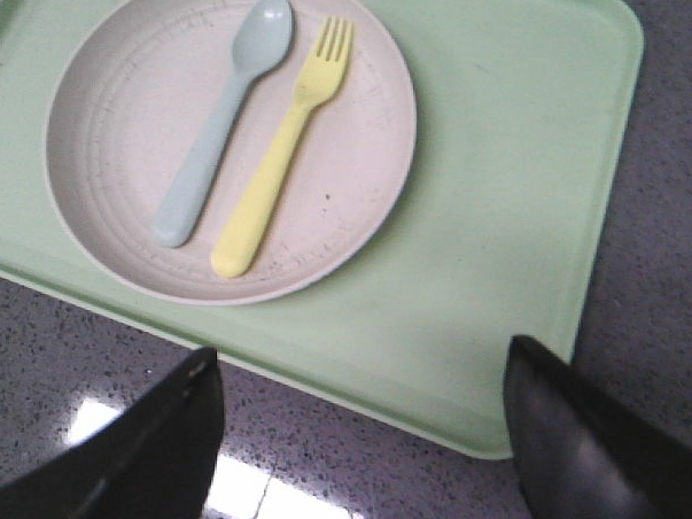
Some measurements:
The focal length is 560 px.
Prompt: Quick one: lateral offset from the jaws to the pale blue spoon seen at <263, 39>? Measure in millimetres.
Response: Something like 62 millimetres left.

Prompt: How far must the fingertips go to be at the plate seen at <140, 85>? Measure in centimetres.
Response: I estimate 27.9 centimetres.

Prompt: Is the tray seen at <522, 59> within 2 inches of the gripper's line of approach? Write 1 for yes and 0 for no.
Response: 0

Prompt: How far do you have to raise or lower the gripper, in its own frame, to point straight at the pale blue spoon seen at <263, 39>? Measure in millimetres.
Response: Go 59 millimetres up.

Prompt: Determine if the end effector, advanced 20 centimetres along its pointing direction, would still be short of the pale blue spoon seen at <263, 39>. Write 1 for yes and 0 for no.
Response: 1

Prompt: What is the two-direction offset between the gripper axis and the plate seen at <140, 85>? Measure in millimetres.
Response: It's 134 millimetres left and 33 millimetres up.

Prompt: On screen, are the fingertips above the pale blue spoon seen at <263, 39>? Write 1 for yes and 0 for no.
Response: 0.

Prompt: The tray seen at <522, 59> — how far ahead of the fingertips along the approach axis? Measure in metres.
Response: About 0.248 metres along the axis.

